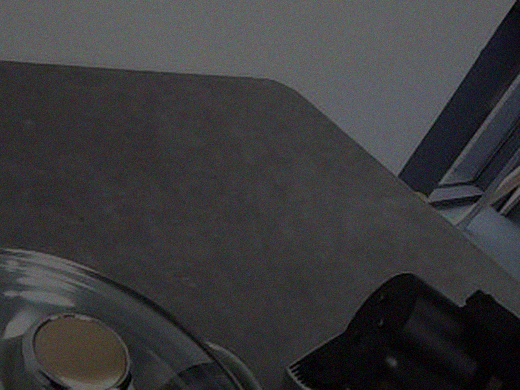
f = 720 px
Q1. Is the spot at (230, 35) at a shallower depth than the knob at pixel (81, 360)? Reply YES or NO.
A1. NO

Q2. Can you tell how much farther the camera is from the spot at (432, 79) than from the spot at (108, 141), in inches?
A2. roughly 29.4 inches

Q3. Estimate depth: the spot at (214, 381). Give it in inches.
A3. roughly 15.0 inches

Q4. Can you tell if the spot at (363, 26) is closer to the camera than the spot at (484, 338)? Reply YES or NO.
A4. NO

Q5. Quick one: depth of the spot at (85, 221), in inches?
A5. roughly 26.4 inches

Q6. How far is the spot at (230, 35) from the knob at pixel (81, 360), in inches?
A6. roughly 34.4 inches

